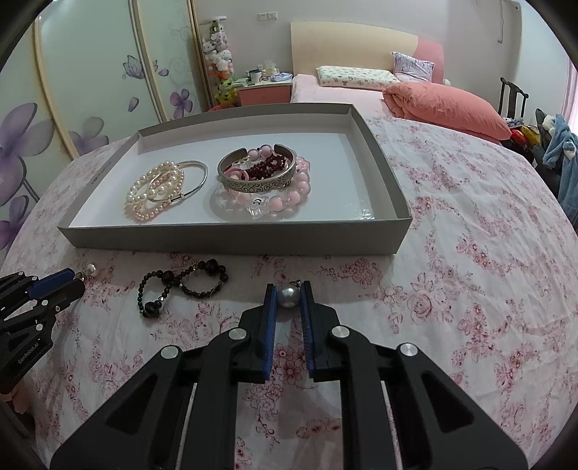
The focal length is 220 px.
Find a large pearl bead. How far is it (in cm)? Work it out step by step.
Pixel: (288, 294)
Opposite edges: (288, 283), (288, 307)
Apparent size = 307 - 283 = 24 px
True size ≈ 1.4 cm
Distance from the camera = focal length * true size / apparent size = 220 * 1.4 / 24 = 12.8 cm
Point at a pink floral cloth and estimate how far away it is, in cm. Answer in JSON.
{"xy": [474, 278], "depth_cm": 12.0}
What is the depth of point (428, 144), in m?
0.240
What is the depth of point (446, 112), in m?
0.742
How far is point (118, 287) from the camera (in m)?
0.136
